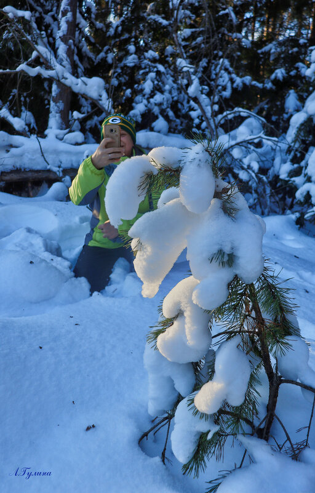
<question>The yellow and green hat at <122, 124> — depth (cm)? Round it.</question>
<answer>about 262 centimeters</answer>
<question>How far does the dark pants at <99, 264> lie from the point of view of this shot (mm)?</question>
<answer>about 2576 millimeters</answer>
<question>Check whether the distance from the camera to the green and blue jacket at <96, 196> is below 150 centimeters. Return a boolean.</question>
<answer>false</answer>
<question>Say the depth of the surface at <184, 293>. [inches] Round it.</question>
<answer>about 46 inches</answer>
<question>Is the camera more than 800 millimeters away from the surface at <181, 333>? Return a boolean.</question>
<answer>true</answer>
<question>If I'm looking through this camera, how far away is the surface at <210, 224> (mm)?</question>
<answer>about 1050 millimeters</answer>
